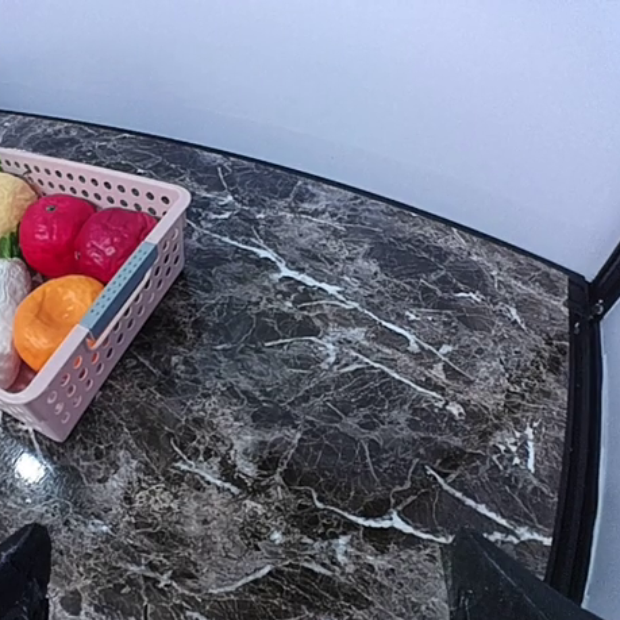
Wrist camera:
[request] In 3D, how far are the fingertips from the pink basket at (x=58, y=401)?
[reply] 8.8 inches
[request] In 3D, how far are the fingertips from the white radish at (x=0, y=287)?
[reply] 12.7 inches
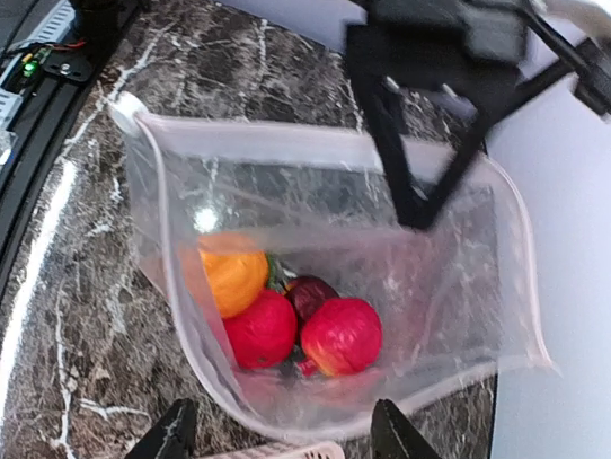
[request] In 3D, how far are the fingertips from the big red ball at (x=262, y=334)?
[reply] 9.2 inches
